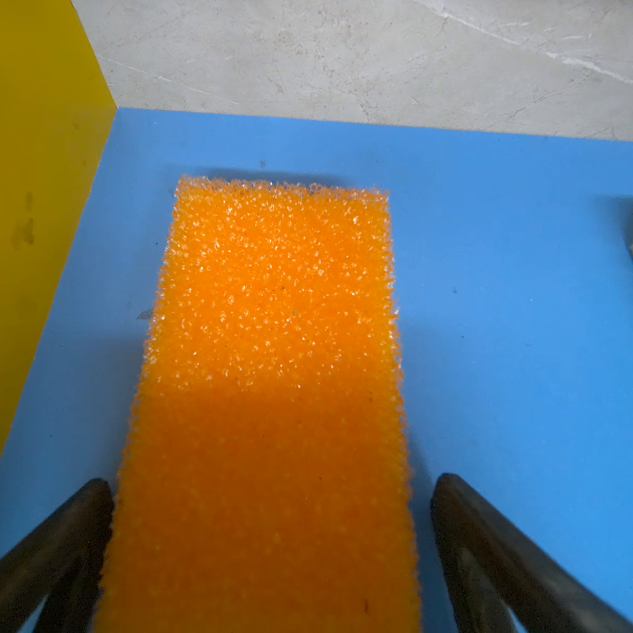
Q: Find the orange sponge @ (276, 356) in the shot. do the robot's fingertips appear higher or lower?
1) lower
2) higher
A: 1
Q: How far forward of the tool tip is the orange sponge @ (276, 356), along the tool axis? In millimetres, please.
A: 16 millimetres
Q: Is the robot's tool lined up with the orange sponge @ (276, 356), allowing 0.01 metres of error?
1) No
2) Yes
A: 1
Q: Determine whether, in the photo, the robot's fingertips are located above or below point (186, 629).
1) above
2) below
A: 1
